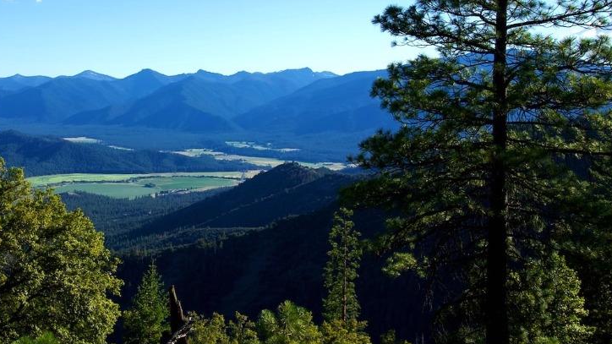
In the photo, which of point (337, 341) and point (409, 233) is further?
point (337, 341)

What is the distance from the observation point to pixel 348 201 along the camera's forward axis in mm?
12753

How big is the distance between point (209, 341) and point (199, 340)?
40.2 inches

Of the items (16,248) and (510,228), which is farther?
(16,248)

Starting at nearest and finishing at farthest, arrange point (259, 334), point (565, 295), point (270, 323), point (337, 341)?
point (270, 323)
point (259, 334)
point (565, 295)
point (337, 341)

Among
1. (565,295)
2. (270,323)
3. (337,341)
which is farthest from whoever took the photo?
(337,341)

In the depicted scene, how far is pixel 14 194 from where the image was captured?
18473 mm

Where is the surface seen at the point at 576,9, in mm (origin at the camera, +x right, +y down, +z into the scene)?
(4822, -2952, 12505)

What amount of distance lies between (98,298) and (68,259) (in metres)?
1.54

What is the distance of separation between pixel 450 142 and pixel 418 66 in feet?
5.18

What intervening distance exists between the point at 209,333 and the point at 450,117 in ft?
103

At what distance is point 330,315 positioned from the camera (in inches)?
1588

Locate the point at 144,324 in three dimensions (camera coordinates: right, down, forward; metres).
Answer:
(-12.11, 11.42, 45.42)

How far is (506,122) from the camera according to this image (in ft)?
42.0

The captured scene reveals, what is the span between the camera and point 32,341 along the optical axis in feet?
17.7

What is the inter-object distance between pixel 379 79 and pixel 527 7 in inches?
117

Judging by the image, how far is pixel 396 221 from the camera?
1307 centimetres

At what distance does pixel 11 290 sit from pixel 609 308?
20.5 metres

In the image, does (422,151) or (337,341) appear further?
(337,341)

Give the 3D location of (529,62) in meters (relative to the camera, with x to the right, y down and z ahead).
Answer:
(3.96, -1.99, 12.31)

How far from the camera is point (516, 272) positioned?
17607mm

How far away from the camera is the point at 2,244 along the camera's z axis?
56.5ft

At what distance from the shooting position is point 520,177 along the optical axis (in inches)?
500
